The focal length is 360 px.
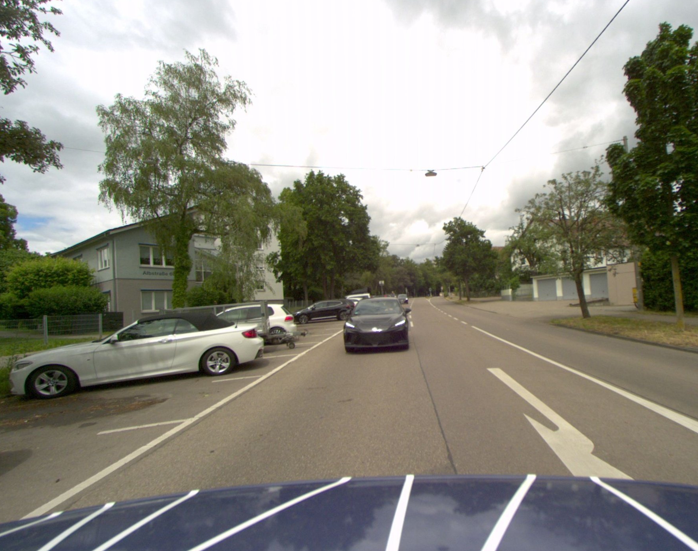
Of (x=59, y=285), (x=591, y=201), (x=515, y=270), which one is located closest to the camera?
(x=591, y=201)

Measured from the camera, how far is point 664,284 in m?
13.3

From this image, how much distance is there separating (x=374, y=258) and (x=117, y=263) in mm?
20993

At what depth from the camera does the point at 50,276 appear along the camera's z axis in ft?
92.9

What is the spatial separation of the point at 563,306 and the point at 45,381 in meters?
26.0

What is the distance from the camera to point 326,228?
126 feet

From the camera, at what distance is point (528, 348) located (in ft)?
30.7

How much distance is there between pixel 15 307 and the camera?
30838 millimetres

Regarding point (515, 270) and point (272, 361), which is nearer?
point (272, 361)

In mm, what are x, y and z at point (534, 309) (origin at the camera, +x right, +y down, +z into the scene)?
(13430, 2364, 23729)

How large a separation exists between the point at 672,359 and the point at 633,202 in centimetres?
470

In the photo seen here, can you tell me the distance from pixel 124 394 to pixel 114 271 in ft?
77.2

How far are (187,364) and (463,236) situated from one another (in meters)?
39.7

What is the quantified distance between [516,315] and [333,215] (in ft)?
69.4

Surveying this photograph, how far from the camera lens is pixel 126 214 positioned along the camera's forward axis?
904 inches

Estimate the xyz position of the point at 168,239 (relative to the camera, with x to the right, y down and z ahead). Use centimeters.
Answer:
(-1015, -204, 2344)

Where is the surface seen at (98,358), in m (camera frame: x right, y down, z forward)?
(-4.60, 1.61, 7.72)

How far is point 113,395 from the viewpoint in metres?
7.94

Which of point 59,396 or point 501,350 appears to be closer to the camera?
point 59,396

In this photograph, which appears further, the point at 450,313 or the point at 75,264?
the point at 75,264

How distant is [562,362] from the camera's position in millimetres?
7270

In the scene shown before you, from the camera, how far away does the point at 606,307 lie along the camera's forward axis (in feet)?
69.1

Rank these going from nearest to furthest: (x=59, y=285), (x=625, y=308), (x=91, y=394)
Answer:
(x=91, y=394)
(x=625, y=308)
(x=59, y=285)
